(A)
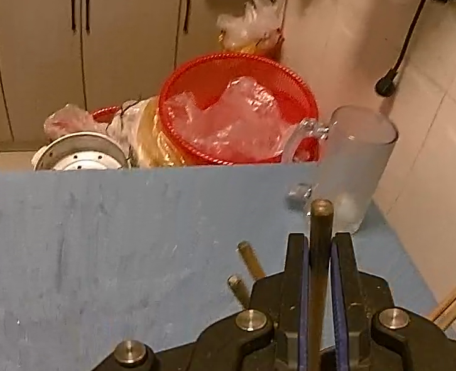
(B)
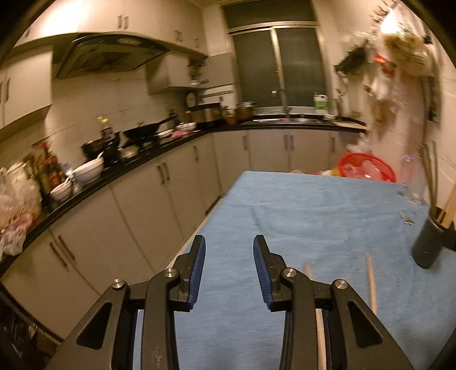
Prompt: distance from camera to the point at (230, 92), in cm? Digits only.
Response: 184.6

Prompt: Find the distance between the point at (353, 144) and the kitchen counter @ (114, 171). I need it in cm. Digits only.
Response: 171.5

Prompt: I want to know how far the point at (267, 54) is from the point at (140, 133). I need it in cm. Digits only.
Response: 168.4

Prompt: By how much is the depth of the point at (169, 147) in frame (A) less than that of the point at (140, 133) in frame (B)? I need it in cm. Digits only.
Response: 36.4

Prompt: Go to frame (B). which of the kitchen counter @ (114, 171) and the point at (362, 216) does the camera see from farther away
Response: kitchen counter @ (114, 171)

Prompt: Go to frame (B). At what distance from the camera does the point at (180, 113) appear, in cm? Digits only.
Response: 189.1

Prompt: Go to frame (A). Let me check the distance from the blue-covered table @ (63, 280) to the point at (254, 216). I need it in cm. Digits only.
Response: 24.9

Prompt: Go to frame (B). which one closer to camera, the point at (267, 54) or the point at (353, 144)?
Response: point at (353, 144)

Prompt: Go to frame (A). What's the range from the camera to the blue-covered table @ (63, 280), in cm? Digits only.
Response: 38.8

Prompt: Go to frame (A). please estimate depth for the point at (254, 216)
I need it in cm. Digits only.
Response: 49.1

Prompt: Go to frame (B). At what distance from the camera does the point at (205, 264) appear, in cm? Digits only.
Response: 28.6

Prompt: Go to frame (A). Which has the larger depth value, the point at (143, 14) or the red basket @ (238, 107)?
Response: point at (143, 14)

